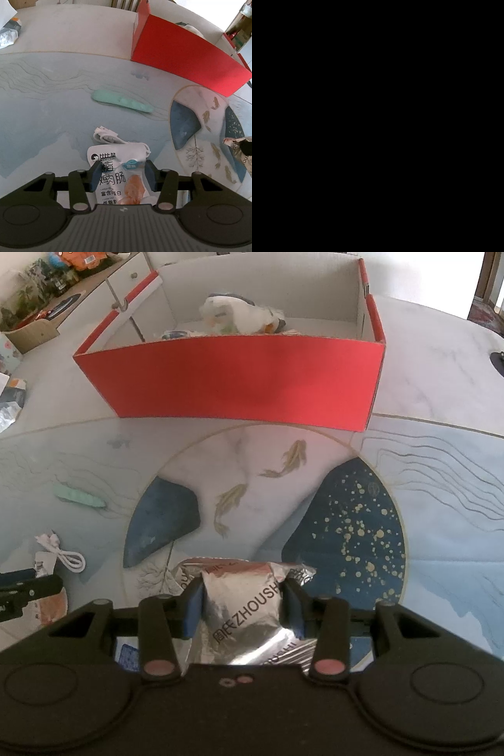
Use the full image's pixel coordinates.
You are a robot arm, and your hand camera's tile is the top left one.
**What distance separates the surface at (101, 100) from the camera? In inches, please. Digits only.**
8.1

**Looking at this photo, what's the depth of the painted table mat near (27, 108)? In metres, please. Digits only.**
0.171

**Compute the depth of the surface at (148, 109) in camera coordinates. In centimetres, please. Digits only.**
21.8

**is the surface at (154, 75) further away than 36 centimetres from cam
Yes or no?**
No.

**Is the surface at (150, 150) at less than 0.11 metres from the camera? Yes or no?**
No.

